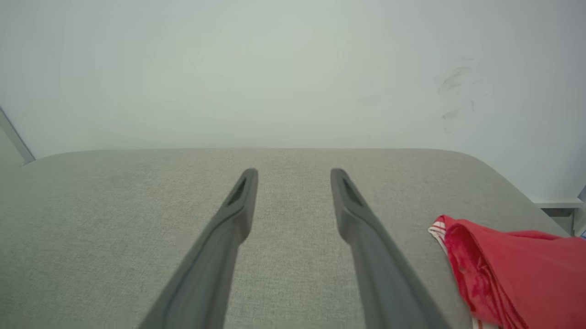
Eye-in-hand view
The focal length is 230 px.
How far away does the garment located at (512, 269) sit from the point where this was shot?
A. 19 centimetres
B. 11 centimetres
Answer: A.
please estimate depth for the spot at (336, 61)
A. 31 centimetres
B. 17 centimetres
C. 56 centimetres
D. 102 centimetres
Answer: C.
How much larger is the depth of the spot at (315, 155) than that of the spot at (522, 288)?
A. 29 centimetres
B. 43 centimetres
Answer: A.
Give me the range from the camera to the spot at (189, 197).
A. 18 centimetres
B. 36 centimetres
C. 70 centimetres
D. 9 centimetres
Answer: B.
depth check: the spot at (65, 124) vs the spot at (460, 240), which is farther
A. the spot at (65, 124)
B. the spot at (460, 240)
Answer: A.
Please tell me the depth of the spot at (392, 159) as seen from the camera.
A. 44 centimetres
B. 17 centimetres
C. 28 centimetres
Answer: A.
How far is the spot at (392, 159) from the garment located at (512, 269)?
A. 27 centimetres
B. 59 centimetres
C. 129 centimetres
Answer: A.
